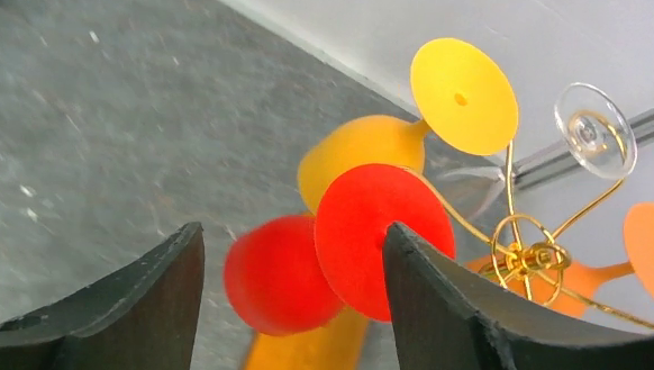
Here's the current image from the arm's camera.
For my depth test, please say which of the surface at (365, 369) and the surface at (84, 358) is the farther object.
=> the surface at (365, 369)
Quick one: depth of the surface at (388, 201)?
=> 23.7 cm
20 cm: is the surface at (108, 189) farther than that from the camera? (Y/N)
=> Y
From where this photo was taken, how far away is the surface at (380, 158)?
=> 34.1 cm
Tell me how far into the scene the surface at (530, 162) sits, measured from the camera.
=> 81.1 cm
Estimate the distance between the camera and the surface at (60, 77).
=> 52.3 cm
Give the 3D distance separating the surface at (380, 158) and the surface at (108, 189).
=> 32.0 cm
